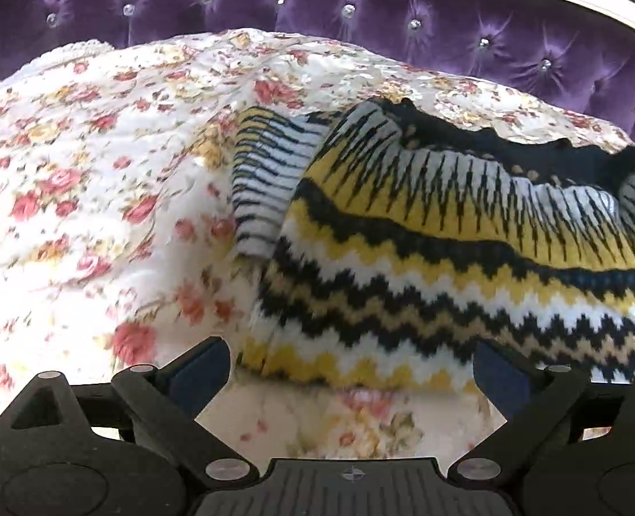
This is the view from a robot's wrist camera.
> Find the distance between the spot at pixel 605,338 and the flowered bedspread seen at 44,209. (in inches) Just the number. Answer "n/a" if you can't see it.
13.2
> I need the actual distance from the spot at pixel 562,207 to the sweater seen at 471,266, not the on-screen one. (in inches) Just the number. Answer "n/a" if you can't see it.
4.2
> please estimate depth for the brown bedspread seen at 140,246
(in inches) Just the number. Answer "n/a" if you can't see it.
n/a
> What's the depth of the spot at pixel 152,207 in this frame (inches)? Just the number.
8.8
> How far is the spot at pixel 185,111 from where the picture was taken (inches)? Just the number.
12.1
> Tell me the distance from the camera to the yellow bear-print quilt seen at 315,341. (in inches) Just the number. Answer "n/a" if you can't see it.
n/a
